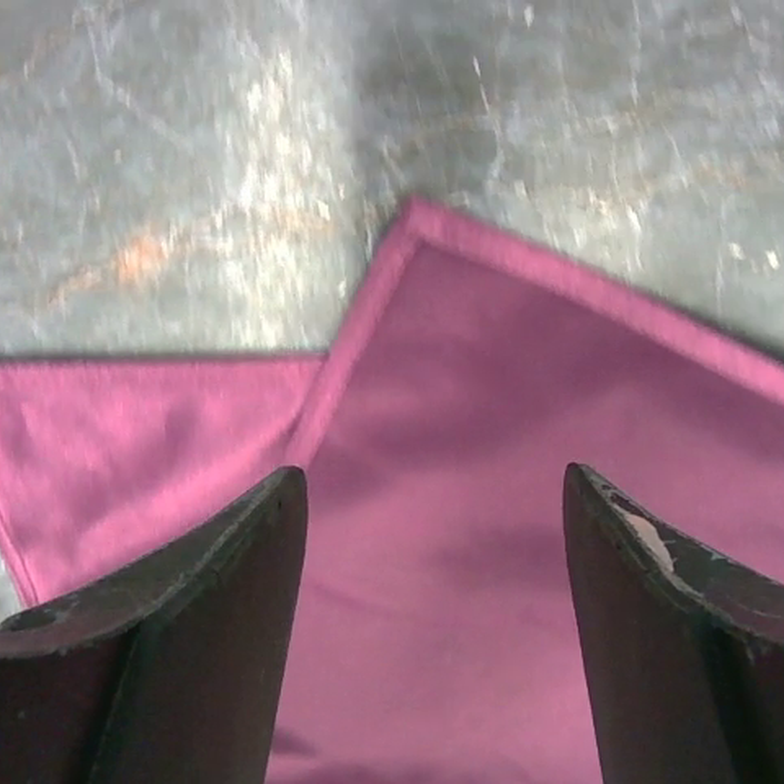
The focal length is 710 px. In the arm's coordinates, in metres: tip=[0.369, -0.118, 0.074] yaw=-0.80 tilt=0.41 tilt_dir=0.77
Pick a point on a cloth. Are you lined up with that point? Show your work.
Cloth: pixel (508, 368)
Where the gripper would land: (432, 364)
Offset right in the image ≈ 0.022 m
Offset up in the image ≈ -0.002 m
Image right, in the arm's axes = (cos(yaw), sin(yaw)) = (cos(-0.80), sin(-0.80)) = (0.697, -0.717)
Image up, in the arm's axes = (-sin(yaw), cos(yaw)) = (0.717, 0.697)
Move = offset right × image right + offset up × image up = 0.022 × (0.697, -0.717) + (-0.002) × (0.717, 0.697) = (0.014, -0.017) m
New position = tip + move = (0.369, -0.118) + (0.014, -0.017) = (0.383, -0.135) m
Length of the move = √(0.014² + (-0.017)²) = 0.022 m
Lined up (within 0.02 m)? 0.022 ≥ 0.02, so no
